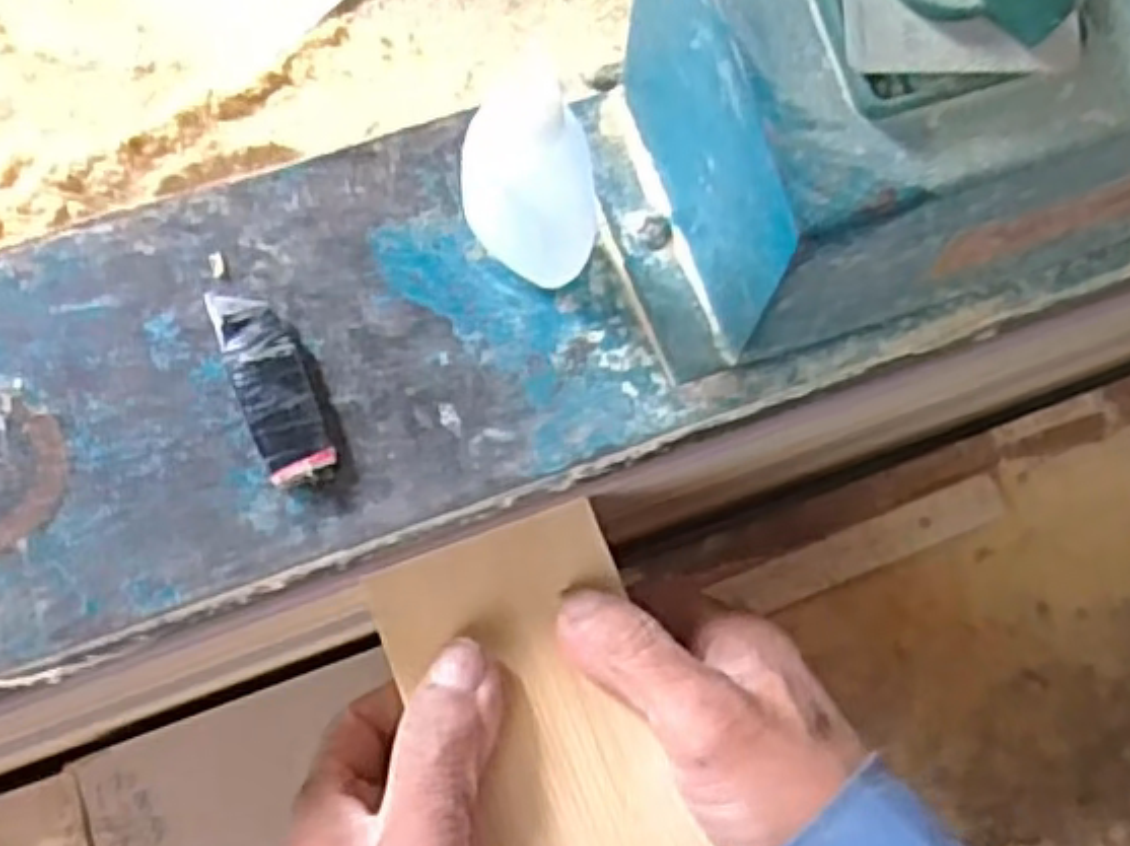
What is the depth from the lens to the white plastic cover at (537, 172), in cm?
32.0
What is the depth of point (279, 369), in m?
0.339
